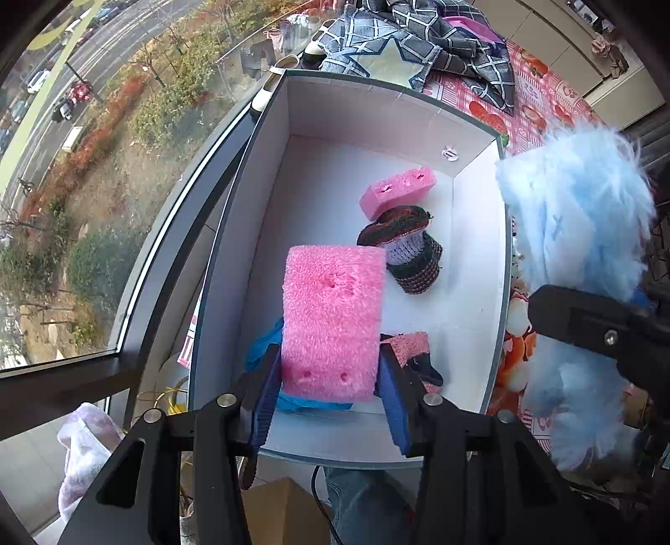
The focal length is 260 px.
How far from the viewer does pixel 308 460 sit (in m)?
0.136

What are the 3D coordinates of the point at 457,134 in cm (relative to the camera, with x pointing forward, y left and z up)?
(19.5, -12.5, 14.7)

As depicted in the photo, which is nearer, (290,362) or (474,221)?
(290,362)

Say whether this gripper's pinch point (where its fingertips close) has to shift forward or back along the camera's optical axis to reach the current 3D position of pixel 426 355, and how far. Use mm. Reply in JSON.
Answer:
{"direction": "forward", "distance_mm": 83}

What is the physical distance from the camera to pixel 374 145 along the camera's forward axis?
0.817 feet

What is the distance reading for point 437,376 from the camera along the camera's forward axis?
20.7 cm

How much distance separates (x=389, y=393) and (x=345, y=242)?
0.178 metres

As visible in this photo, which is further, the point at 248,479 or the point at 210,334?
the point at 248,479

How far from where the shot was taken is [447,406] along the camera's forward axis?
7.2 centimetres

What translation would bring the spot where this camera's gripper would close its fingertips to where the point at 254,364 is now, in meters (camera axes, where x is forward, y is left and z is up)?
(0.061, 0.058, -0.027)

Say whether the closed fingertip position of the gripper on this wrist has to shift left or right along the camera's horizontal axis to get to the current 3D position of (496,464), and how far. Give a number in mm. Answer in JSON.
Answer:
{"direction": "right", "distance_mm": 46}

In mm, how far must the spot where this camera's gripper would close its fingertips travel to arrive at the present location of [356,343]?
31

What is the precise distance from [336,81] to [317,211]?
0.128 metres

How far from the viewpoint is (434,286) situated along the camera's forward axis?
0.248m

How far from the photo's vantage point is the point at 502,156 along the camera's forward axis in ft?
0.566

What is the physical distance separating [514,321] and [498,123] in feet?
1.051

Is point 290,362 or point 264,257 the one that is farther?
point 264,257

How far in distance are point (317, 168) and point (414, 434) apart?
0.253 m

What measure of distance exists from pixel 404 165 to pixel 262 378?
26.3cm

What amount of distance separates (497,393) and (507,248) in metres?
0.197

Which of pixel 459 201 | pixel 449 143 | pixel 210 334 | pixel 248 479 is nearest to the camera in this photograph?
pixel 210 334

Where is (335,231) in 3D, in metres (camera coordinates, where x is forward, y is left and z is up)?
(0.247, -0.007, 0.053)

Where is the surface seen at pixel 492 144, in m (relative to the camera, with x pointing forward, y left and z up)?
(0.183, -0.157, 0.137)

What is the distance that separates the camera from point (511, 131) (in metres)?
0.283

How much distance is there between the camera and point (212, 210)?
26.32 inches

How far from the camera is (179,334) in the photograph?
0.754 m

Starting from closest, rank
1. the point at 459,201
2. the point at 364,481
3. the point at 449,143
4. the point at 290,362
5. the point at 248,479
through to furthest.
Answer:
the point at 290,362 → the point at 449,143 → the point at 459,201 → the point at 364,481 → the point at 248,479
